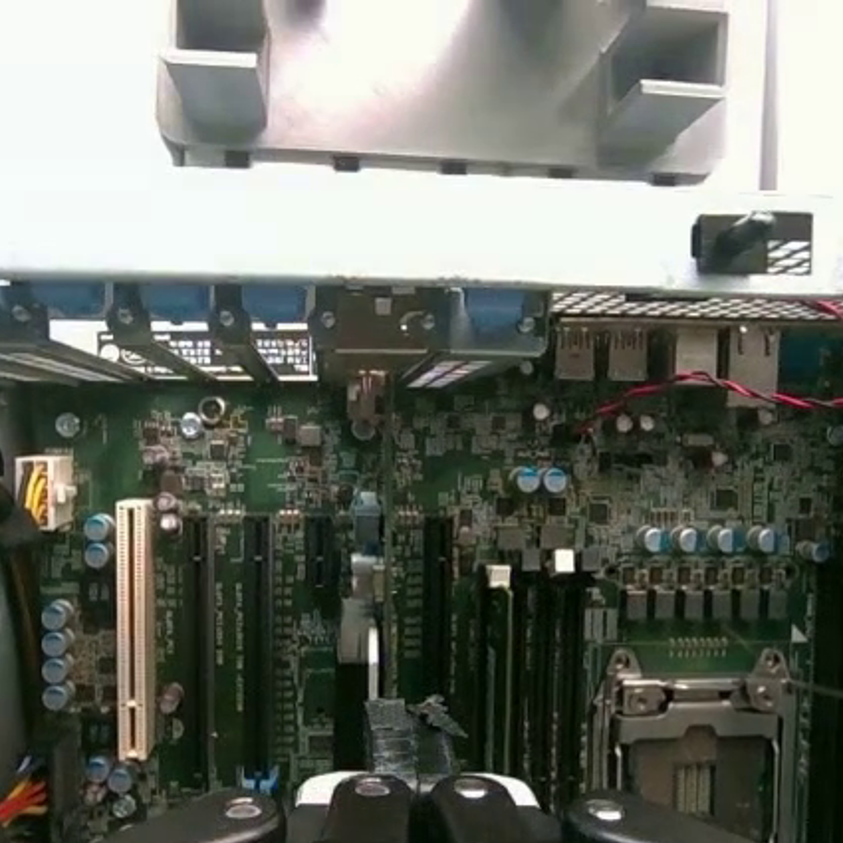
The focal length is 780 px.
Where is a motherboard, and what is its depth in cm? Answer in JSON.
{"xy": [564, 574], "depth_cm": 25.9}
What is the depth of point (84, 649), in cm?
26.6
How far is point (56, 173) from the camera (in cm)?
11.4
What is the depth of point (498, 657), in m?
0.26
